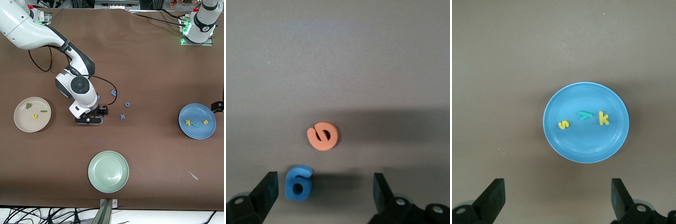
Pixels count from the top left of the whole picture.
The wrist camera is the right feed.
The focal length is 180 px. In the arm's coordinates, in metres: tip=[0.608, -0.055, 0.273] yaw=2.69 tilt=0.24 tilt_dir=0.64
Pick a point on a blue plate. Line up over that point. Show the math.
Blue plate: pixel (586, 122)
Spot straight below the gripper: (578, 105)
Gap right in the image ≈ 0.018 m
Gap up in the image ≈ -0.040 m
Image right, in the arm's axes = (cos(yaw), sin(yaw)) = (cos(2.69), sin(2.69)) = (-0.900, 0.436)
Image up, in the arm's axes = (-sin(yaw), cos(yaw)) = (-0.436, -0.900)
Move = gap right × image right + gap up × image up = 0.018 × (-0.900, 0.436) + (-0.040) × (-0.436, -0.900) = (0.001, 0.044) m
New position = tip + move = (0.608, -0.055) + (0.001, 0.044) = (0.609, -0.011) m
Distance to move = √(0.001² + 0.044²) = 0.044 m
Lined up already (within 0.02 m)? 0.044 ≥ 0.02, so no
